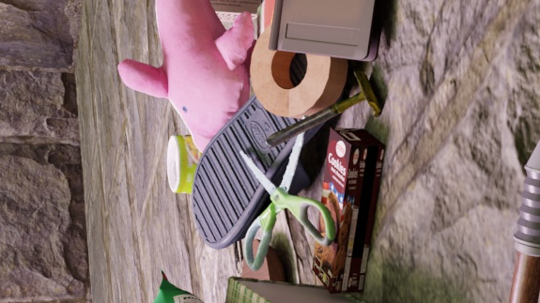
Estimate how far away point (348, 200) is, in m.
0.763
